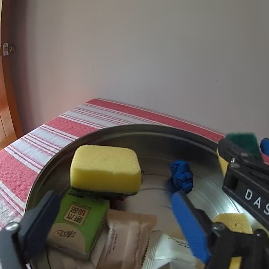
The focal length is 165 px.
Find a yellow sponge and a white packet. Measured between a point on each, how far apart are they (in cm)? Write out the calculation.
Yellow sponge: pixel (105, 171), depth ≈ 14.9 cm
White packet: pixel (171, 258), depth ≈ 11.4 cm
Difference in the image plane ≈ 9.5 cm
Depth difference = 14.9 - 11.4 = 3.5 cm
Distance = √(difference in the image plane² + depth difference²) = √(9.5² + 3.5²) = 10.1 cm
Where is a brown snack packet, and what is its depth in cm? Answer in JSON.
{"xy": [128, 247], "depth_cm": 12.6}
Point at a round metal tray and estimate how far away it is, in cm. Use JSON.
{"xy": [55, 169], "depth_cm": 16.2}
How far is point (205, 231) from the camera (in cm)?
6.6
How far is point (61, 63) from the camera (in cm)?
52.2
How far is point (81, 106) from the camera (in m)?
0.463
